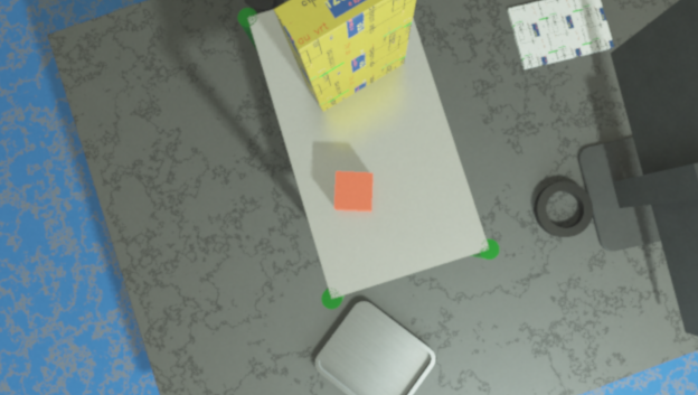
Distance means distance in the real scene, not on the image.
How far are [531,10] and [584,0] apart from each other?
11.4 cm

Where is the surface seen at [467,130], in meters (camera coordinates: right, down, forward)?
(0.247, -0.140, 1.074)

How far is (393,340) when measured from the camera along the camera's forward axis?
3.435 ft

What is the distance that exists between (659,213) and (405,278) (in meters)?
0.494

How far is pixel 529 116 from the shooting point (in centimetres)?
107.0

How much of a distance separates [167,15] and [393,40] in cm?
84.5

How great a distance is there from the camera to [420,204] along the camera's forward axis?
0.513m

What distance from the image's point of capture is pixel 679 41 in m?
0.783

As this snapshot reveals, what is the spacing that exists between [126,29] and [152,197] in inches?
14.39

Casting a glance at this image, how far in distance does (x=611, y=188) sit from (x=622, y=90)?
0.200 metres

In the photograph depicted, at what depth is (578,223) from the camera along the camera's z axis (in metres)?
1.026

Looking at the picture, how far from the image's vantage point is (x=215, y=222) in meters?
1.084

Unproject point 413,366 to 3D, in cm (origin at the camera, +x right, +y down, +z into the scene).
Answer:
(12.9, 33.7, 104.1)

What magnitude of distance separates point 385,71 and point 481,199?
61.5 cm

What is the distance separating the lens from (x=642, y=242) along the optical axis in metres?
1.032

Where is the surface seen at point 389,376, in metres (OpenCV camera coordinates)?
(0.082, 0.357, 1.042)

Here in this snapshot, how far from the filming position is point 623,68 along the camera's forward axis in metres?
0.957

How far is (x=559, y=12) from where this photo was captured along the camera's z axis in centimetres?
107.3
